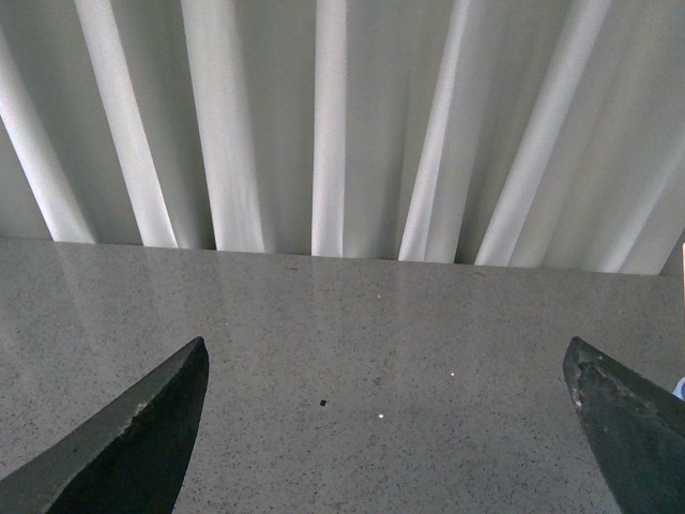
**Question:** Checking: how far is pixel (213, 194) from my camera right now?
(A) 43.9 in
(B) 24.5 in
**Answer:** (B) 24.5 in

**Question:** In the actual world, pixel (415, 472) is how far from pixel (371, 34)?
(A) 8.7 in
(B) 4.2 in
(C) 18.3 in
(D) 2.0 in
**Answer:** (C) 18.3 in

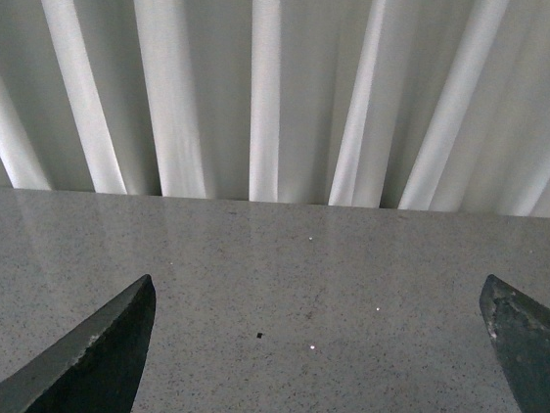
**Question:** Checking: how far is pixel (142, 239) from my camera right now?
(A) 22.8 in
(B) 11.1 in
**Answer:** (A) 22.8 in

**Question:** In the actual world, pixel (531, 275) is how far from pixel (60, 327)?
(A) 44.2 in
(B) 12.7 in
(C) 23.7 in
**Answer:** (C) 23.7 in

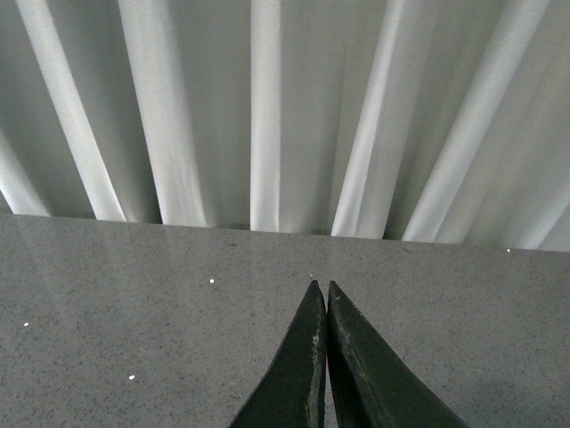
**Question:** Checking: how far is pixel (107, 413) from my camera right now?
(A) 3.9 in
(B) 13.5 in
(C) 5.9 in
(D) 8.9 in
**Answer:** (B) 13.5 in

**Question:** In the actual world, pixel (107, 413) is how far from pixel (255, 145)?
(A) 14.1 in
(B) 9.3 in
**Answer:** (A) 14.1 in

